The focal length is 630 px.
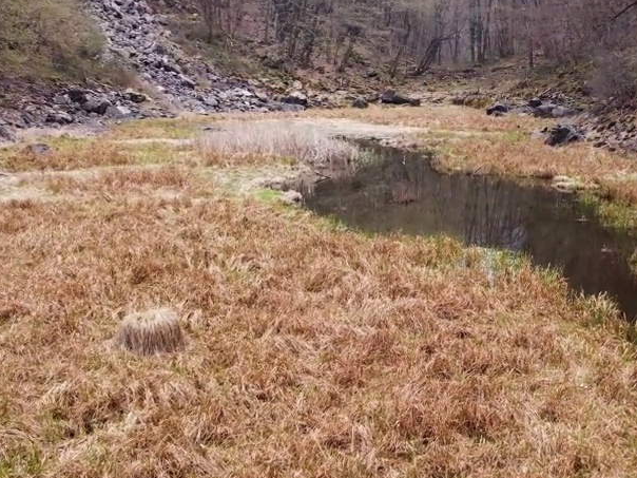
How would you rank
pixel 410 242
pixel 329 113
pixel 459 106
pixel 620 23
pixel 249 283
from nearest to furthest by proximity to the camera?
pixel 249 283 → pixel 410 242 → pixel 620 23 → pixel 329 113 → pixel 459 106

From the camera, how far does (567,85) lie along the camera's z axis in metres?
50.1

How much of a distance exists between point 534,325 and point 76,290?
5905mm

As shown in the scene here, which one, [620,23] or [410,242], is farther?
[620,23]

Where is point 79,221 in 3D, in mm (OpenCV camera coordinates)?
(-4258, -275, 12456)

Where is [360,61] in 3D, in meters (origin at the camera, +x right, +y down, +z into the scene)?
(5.22, -20.13, 74.48)

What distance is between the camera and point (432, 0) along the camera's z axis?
78656 millimetres

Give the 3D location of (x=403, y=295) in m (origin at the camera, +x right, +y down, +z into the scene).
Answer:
(1.24, 0.82, 8.91)

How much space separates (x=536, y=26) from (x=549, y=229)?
49437 millimetres

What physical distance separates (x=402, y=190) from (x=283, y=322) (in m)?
12.1

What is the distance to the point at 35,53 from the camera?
36.4 m

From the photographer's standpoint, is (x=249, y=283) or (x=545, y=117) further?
(x=545, y=117)

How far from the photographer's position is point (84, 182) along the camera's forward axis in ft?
54.5

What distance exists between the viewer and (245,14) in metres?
69.5

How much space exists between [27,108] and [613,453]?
107ft

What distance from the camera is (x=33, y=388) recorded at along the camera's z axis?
243 inches

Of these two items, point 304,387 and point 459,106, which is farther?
point 459,106

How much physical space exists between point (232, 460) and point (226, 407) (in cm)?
76

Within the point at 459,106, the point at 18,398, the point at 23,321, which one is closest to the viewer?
the point at 18,398

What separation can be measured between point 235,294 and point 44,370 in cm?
279

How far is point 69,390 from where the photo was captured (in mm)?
6060

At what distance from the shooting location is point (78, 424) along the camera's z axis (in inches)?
222

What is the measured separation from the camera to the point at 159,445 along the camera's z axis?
5.19m
